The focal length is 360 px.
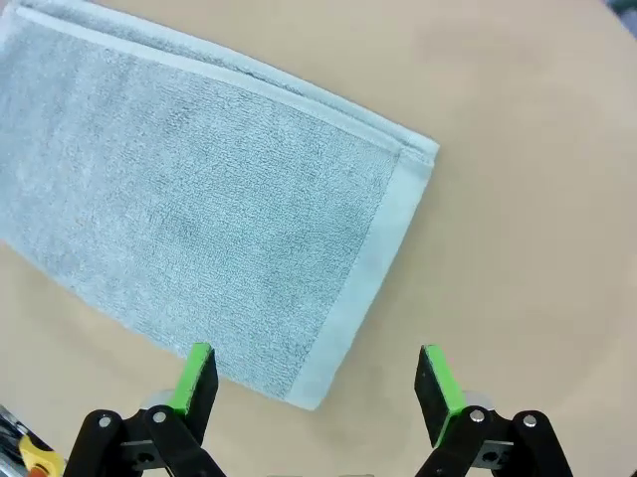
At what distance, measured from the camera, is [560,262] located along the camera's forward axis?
7.61 inches

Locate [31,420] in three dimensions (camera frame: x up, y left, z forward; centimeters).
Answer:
(-18.0, 29.5, 24.8)

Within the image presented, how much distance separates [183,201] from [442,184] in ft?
0.47

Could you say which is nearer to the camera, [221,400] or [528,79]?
[528,79]

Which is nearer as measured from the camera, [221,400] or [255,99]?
[255,99]

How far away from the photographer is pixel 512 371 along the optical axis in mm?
210

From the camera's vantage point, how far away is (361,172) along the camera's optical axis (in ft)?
0.61

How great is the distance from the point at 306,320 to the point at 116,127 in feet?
0.53

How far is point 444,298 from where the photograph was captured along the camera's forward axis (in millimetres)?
200

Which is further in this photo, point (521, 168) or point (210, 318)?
point (210, 318)

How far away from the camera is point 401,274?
0.20 metres

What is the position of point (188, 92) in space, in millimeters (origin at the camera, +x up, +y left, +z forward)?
(85, 73, 179)

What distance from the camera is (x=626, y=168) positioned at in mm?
178

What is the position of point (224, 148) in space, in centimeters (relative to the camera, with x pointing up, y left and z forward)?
(5.2, 5.1, 18.4)

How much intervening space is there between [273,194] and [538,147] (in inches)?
6.20

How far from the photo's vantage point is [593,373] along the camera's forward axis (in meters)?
0.21

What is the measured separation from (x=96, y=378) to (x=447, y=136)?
29.4 centimetres

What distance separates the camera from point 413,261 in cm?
19.6

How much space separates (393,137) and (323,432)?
0.640 ft

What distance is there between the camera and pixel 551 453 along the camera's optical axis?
2.66 inches

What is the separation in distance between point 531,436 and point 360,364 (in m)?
0.14
